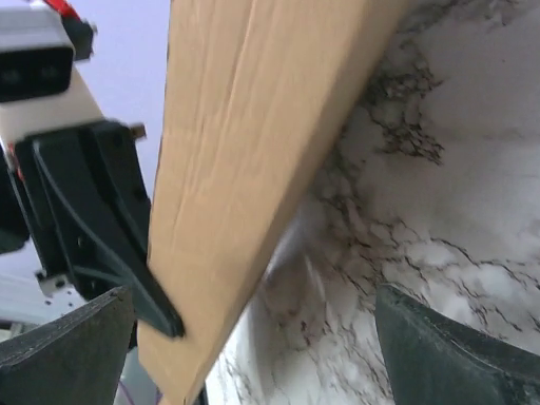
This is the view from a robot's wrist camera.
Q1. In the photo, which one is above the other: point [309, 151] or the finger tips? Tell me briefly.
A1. In the photo, point [309, 151] is above the finger tips.

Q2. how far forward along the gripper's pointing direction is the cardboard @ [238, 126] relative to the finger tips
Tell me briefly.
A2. 5.0 centimetres in the pointing direction.

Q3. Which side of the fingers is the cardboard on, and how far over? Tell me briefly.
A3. Just about 0.5 centimetres left.

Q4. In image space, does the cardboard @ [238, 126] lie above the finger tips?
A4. Yes.

